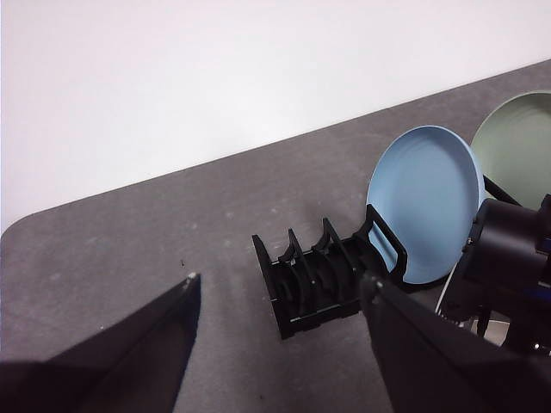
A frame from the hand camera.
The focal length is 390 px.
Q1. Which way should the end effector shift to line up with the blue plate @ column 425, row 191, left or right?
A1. Right, as far as I can tell.

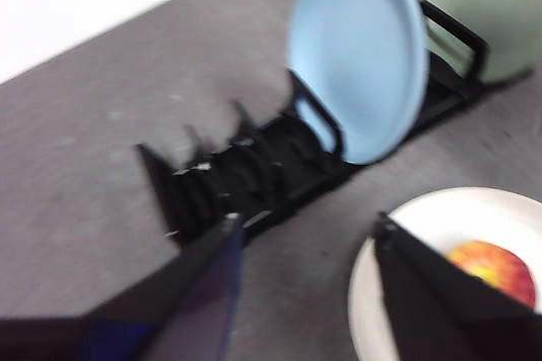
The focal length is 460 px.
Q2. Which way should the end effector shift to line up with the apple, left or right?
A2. Right, as far as I can tell.

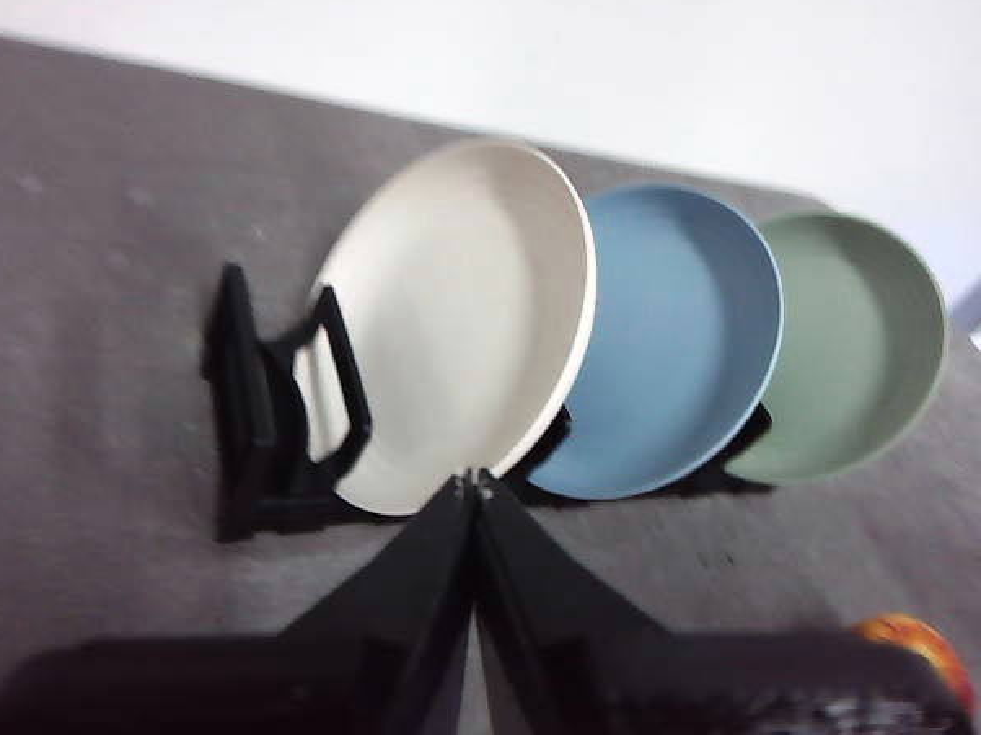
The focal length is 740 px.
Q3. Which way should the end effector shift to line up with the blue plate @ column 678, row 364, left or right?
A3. Right, as far as I can tell.

